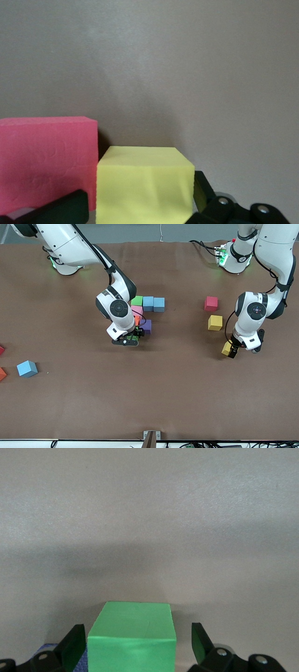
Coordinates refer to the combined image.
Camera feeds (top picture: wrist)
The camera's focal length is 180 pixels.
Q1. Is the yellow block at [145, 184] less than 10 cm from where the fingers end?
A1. Yes

